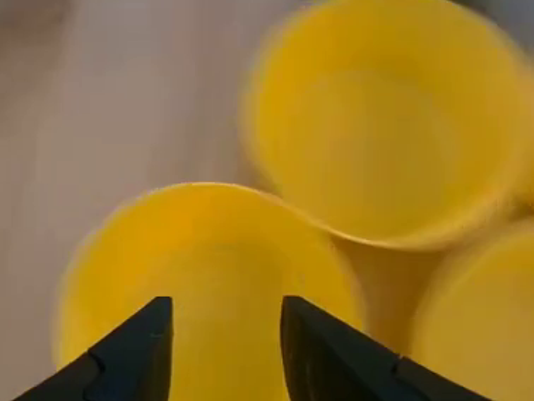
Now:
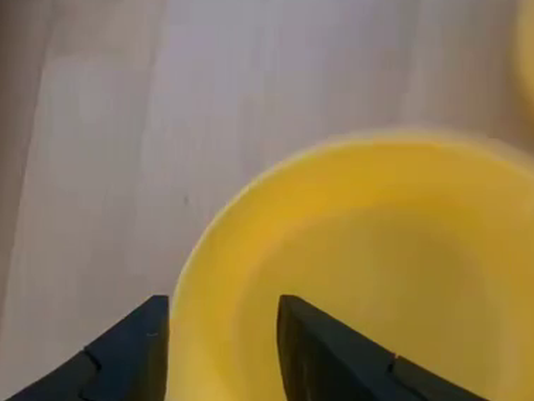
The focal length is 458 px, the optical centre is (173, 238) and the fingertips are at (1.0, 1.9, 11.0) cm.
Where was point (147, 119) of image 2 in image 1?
[27, 184]
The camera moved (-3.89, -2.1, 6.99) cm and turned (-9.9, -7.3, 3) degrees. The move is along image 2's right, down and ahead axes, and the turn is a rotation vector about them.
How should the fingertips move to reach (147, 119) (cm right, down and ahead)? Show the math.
Same point in image 1: (27, 184)
Lens distortion: small
With the camera's turn undone = (27, 184) rotated by (9.9, 7.3, -3) degrees = (81, 111)
Disparity in x = 81 - 147 = -66 px
Pixels from centre = 81 - 173 = -92 px
Depth = (focal length * move right - pixels from centre * move ahead) / disparity = (458 * (-3.89) - (-92) * 6.99) / (-66) = (-1781.62 - (-643.08)) / (-66) = -1138.54 / (-66) = 17.3 cm
Right of the camera = (x - centre x) * depth / focal length = (147 - 173) * 17.3 / 458 = -1.0 cm
Down from the camera = (y - centre y) * depth / focal length = (119 - 238) * 17.3 / 458 = -4.5 cm
Offset = (right, down, depth) - fingertips = (-1.0, -4.5, 17.3) - (1.0, 1.9, 11.0) = (-2.0, -6.4, 6.3) cm
If I closed now, would that point be between the fingertips? no
